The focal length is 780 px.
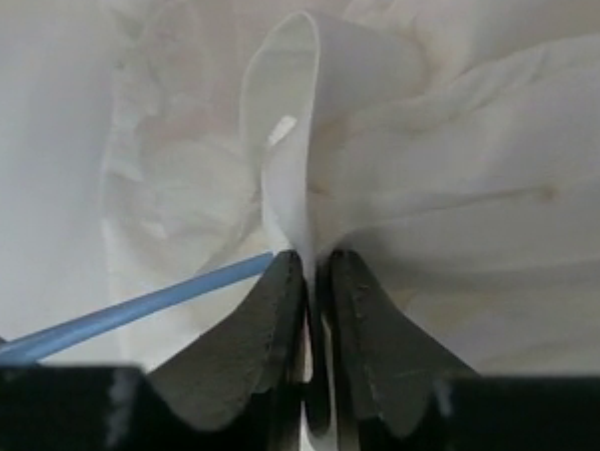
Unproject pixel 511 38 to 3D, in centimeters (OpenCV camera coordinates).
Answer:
(9.6, -8.5, 34.5)

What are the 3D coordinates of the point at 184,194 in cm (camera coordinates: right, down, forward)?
(-6.5, -1.8, 43.4)

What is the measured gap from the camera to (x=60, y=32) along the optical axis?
1.669ft

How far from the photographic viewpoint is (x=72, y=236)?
1.601ft

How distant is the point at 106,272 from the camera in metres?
0.471

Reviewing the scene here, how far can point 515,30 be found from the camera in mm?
346

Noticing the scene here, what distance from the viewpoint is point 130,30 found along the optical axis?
18.55 inches

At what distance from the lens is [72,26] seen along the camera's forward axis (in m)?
0.504

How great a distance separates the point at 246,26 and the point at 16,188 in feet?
0.657

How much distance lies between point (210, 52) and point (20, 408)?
409mm

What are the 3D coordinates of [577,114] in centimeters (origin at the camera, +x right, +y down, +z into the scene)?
(11.4, -4.6, 31.4)

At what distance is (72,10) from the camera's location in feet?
1.658

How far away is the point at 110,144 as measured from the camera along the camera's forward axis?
18.40 inches

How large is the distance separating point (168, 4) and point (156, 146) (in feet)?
0.277

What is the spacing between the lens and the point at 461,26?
351mm
